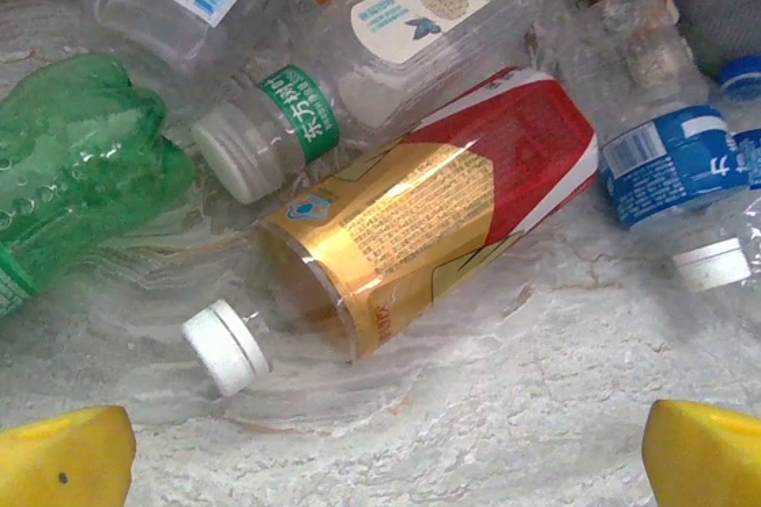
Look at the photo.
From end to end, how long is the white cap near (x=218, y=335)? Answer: about 0.029 m
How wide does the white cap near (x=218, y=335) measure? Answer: about 0.017 m
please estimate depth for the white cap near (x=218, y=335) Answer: about 0.173 m
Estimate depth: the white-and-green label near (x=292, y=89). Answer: about 0.213 m
